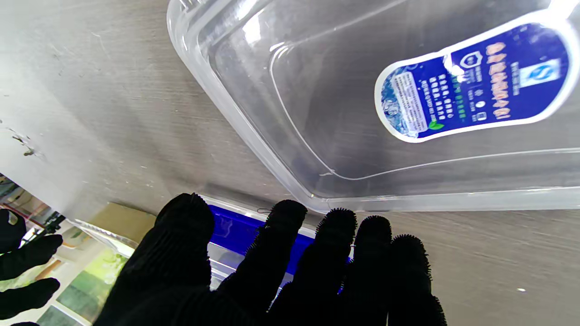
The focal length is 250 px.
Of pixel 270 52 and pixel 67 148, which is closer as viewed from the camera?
pixel 270 52

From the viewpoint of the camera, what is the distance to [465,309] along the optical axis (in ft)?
0.75

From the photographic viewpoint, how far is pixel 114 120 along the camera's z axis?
220mm

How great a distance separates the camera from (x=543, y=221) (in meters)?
0.12

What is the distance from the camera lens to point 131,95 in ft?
0.59

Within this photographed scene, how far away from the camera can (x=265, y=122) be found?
0.14 meters

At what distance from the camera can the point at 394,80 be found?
0.321 feet

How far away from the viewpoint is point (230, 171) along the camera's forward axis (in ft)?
0.68

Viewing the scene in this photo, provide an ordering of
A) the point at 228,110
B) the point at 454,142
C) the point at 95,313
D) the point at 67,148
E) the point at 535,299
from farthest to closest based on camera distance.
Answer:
the point at 95,313
the point at 67,148
the point at 535,299
the point at 228,110
the point at 454,142

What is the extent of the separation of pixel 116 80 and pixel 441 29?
0.634 feet

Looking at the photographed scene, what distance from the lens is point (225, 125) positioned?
6.40 inches

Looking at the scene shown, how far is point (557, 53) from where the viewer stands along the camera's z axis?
0.07 m

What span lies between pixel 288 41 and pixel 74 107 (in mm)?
237

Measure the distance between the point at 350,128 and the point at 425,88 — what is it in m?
0.04

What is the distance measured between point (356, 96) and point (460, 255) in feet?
0.47

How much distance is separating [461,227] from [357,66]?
0.12 metres

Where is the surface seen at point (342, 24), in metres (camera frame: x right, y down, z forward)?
(0.021, -0.054, 0.090)

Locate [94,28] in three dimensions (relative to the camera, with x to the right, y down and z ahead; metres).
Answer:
(-0.110, -0.084, 0.142)

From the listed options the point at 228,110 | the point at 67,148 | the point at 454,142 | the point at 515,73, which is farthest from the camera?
the point at 67,148

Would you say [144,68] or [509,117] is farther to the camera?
[144,68]

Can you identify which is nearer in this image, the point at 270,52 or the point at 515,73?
the point at 515,73

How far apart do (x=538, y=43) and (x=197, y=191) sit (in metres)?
0.26

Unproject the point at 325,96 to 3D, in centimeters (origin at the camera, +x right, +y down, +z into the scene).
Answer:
(2.0, -3.6, 11.6)
